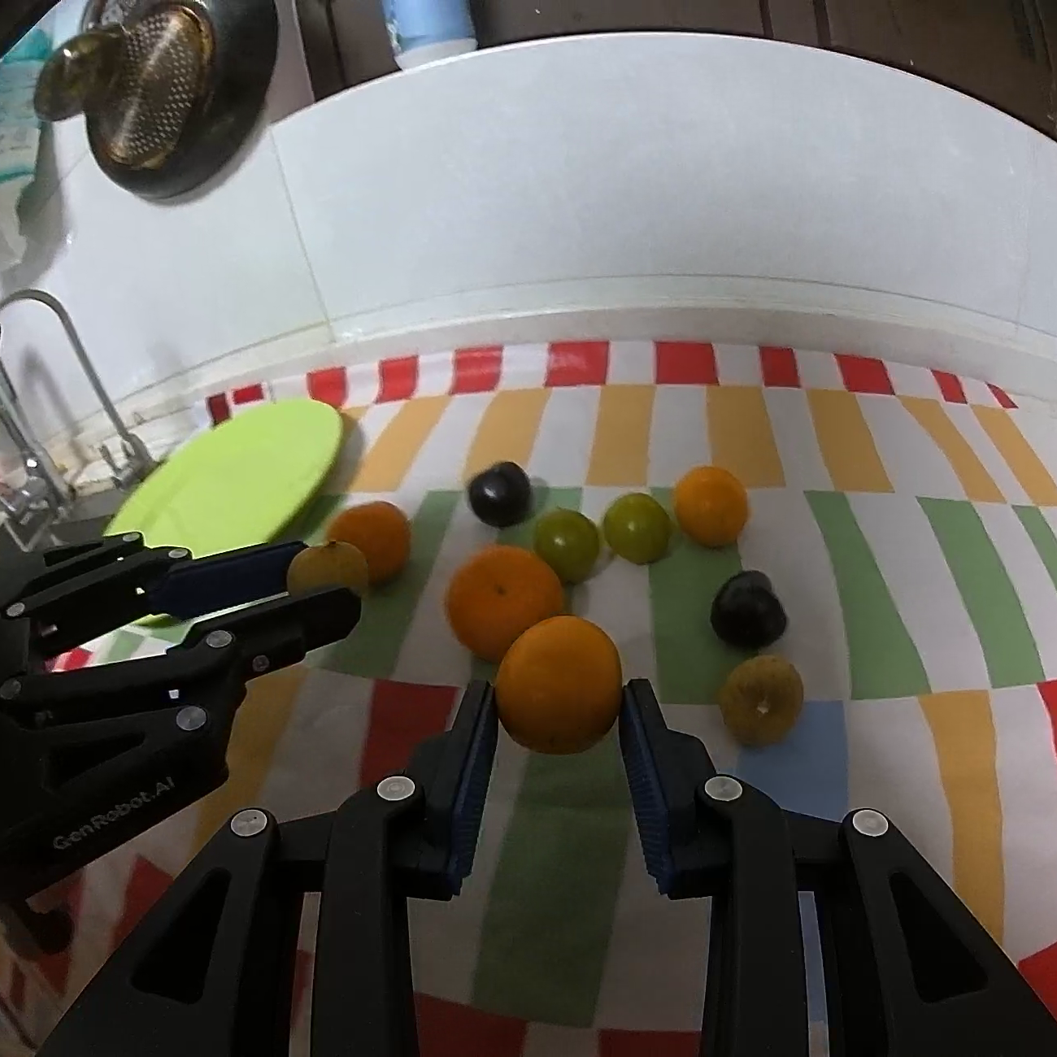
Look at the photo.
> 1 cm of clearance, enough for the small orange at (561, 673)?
No
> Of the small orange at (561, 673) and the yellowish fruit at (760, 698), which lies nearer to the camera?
small orange
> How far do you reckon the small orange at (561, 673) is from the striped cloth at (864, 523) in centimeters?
18.2
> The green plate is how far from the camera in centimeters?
30.5
